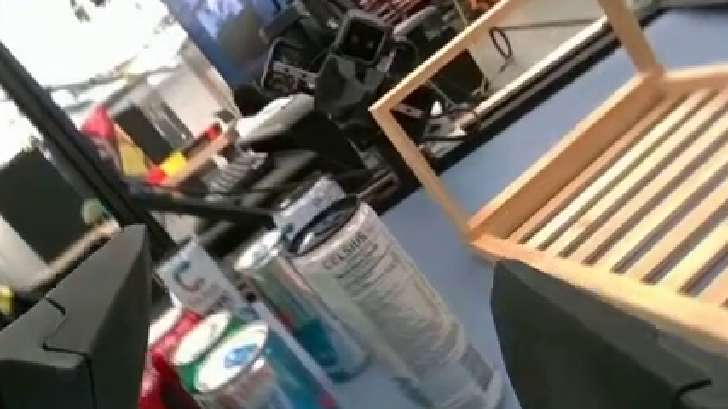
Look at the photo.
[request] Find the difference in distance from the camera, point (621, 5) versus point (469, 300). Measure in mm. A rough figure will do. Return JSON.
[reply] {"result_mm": 78}
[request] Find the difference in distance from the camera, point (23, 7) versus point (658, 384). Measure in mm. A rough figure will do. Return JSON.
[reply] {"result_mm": 2897}
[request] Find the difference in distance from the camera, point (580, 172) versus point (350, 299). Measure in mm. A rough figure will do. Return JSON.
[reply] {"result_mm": 169}
